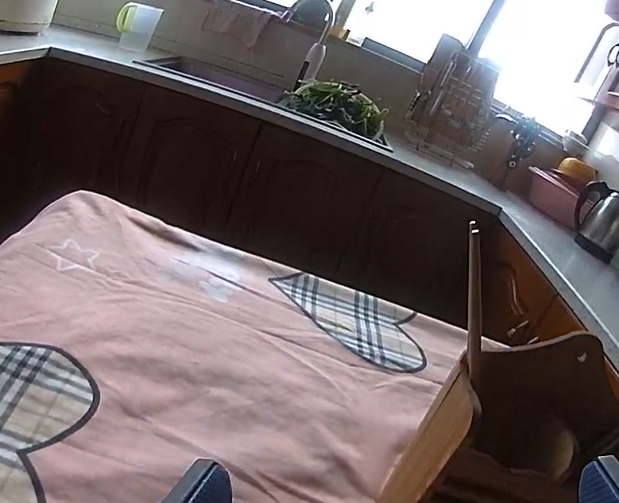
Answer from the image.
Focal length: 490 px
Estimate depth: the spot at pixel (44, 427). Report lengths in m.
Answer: Roughly 0.281 metres.
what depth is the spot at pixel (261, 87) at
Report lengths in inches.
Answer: Roughly 64.8 inches.
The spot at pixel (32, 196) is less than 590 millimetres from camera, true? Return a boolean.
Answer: False
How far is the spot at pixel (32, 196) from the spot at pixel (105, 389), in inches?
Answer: Roughly 51.4 inches.
